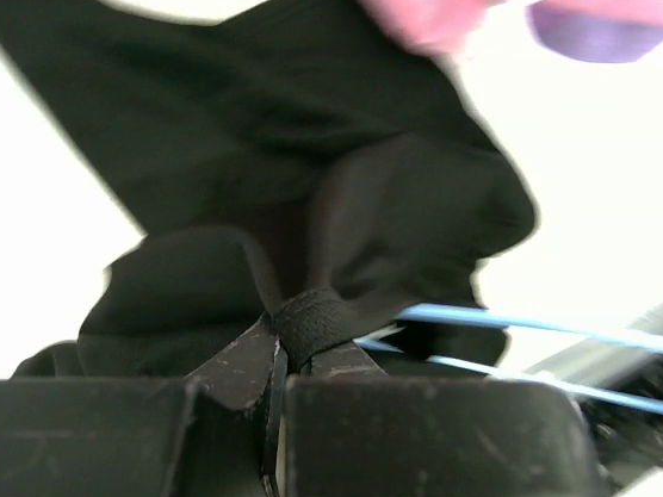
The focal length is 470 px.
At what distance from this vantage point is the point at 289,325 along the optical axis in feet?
0.365

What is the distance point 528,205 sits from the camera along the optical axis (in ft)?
1.287

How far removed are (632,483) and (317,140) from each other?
1.508ft

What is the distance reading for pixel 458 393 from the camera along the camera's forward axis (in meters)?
0.034

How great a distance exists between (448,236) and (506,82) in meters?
0.171

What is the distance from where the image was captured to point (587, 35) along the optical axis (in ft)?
1.014

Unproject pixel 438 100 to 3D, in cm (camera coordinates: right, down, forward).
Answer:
(9.1, -12.6, 40.1)

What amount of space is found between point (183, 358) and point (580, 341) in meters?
0.390

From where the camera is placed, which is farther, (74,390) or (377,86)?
(377,86)

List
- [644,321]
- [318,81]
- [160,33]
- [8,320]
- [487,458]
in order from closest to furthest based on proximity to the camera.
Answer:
[487,458], [8,320], [160,33], [318,81], [644,321]

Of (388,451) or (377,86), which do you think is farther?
(377,86)

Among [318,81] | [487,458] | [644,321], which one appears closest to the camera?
[487,458]

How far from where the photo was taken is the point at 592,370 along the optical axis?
455mm

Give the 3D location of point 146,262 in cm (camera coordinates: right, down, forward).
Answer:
(-9.2, 0.7, 23.1)

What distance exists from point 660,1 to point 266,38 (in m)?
0.240

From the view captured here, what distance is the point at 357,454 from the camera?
3.1 cm

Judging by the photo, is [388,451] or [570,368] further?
[570,368]

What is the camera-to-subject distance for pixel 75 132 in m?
0.294

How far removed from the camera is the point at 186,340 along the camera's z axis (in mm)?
220

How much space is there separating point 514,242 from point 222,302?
0.916 ft

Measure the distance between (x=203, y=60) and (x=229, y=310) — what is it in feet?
0.646

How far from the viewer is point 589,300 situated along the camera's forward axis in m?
0.459

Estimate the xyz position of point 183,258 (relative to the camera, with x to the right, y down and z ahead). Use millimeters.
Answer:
(-72, 5, 226)
